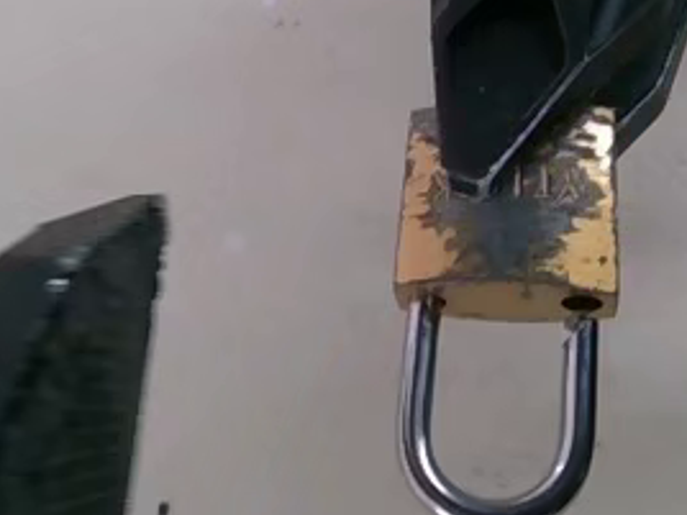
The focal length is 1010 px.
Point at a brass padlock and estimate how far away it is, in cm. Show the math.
Location: (529, 249)
Edge pixels: (409, 323), (596, 320)
Span in pixels = √((596 - 409)² + (323 - 320)²) = 187 px
True span ≈ 2.1 cm
Depth = focal length · true span / span in pixels = 1010 · 2.1 / 187 = 11.3 cm
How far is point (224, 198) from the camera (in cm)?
26.4
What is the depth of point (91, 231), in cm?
9.0
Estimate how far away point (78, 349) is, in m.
0.076
